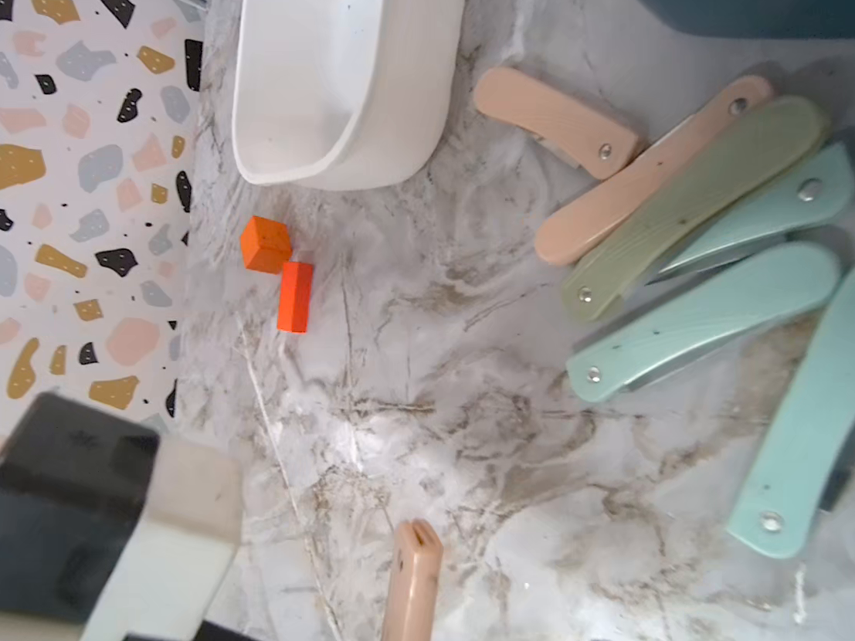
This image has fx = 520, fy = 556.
Q: Before the grasp: does the curved knife at x=774, y=287 fit within a 4.1 cm grip aperture?
A: yes
